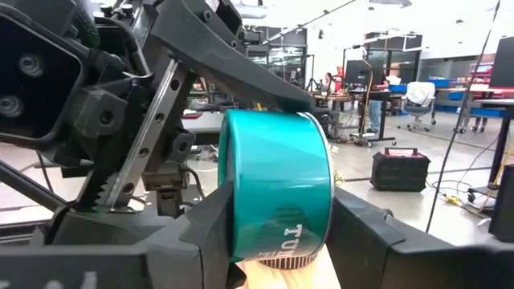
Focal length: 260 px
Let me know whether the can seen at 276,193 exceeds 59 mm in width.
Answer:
no
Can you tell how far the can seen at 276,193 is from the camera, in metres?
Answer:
0.086 m
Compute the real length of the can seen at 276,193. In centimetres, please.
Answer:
5.3 cm
